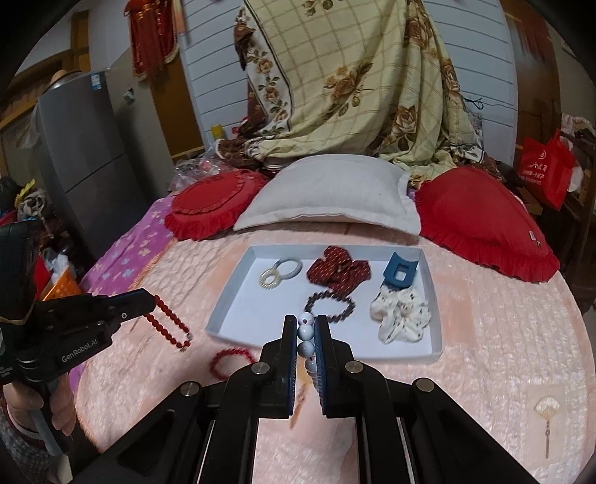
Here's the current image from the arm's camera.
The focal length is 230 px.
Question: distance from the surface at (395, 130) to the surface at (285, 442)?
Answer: 98.9 centimetres.

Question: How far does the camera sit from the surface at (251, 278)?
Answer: 43.5 centimetres.

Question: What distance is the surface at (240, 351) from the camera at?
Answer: 31.4 centimetres.

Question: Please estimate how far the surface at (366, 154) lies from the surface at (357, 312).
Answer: 74.0 centimetres.

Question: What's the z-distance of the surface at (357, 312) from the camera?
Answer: 33.7 centimetres.

